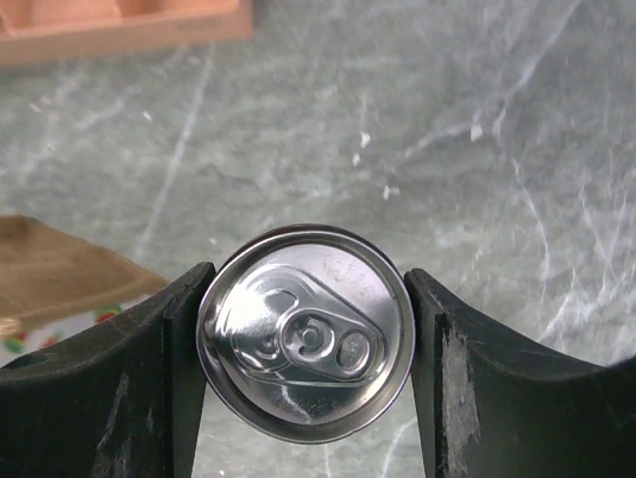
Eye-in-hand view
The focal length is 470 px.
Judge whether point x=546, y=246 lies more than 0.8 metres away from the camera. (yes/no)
No
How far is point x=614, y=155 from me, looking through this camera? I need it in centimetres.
30.9 centimetres
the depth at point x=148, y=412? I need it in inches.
3.7 inches
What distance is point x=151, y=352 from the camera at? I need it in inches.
3.7 inches
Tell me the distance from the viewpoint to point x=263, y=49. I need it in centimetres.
34.2 centimetres
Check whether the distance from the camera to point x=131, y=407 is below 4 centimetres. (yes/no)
No
